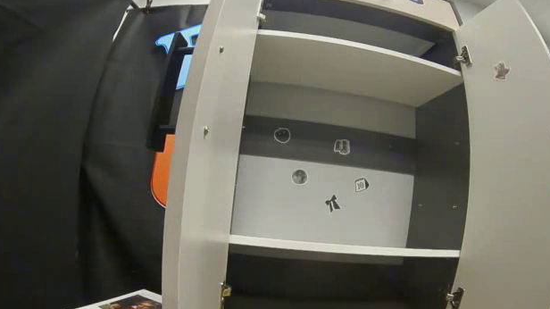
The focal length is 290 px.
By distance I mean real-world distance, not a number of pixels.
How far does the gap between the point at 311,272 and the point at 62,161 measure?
2.859 ft

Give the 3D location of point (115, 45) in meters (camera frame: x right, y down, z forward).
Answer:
(-0.649, -0.557, 0.985)

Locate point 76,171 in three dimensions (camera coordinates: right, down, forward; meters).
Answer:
(-0.684, 0.033, 0.816)

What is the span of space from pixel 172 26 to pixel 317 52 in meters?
0.81

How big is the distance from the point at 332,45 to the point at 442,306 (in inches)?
25.15

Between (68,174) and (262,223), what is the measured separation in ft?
2.25

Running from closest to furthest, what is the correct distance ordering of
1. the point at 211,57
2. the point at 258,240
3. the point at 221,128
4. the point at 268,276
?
the point at 211,57
the point at 221,128
the point at 258,240
the point at 268,276

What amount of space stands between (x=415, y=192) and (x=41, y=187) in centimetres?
109.9

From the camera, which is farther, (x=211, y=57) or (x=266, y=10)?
(x=266, y=10)

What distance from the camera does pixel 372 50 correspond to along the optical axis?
53.1 cm

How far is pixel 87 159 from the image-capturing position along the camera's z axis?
0.87 meters

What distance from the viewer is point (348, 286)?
24.92 inches

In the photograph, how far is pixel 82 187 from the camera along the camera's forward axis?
0.85 metres

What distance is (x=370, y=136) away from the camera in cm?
72.5

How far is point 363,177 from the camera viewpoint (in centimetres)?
71.2

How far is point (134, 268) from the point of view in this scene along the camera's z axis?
814 mm

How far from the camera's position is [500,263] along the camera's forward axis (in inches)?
12.43

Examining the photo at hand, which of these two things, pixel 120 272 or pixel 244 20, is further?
pixel 120 272

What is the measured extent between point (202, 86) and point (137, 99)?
2.761ft

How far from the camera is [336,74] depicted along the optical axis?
0.66 metres

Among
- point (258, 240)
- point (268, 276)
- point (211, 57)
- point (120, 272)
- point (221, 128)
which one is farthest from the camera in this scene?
point (120, 272)

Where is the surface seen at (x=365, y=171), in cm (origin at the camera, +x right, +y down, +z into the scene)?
(23.5, 4.3, 71.4)
